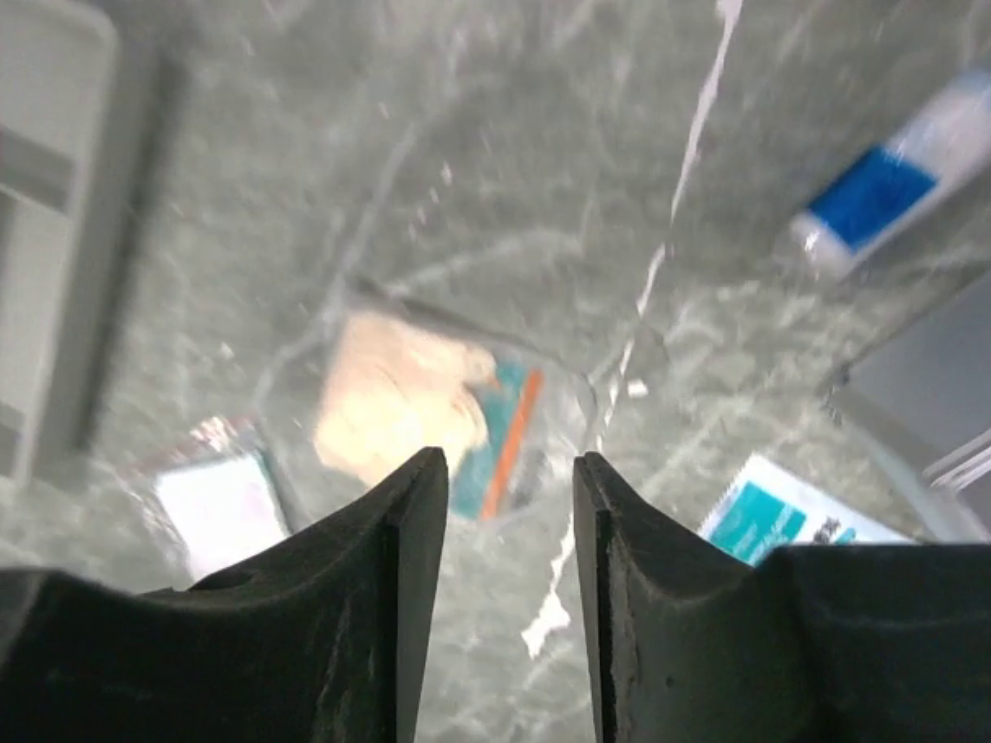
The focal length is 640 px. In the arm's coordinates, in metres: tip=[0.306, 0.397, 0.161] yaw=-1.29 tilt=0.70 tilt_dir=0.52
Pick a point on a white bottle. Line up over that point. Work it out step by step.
White bottle: pixel (980, 113)
Spot straight below the gripper: (591, 359)
Error right in the image: about 0.137 m
Error up in the image: about 0.097 m
Image right, in the arm's axes = (cos(yaw), sin(yaw)) = (cos(-1.29), sin(-1.29)) = (0.277, -0.961)
Image up, in the arm's axes = (-sin(yaw), cos(yaw)) = (0.961, 0.277)
Move = error right * image right + error up * image up = 0.137 * (0.277, -0.961) + 0.097 * (0.961, 0.277) = (0.131, -0.105) m
New position = tip + move = (0.306, 0.397) + (0.131, -0.105) = (0.437, 0.292) m
Length of the move = sqrt(0.131^2 + (-0.105)^2) = 0.168 m
Lined up before the move (within 0.02 m)? 0.168 >= 0.02, so no
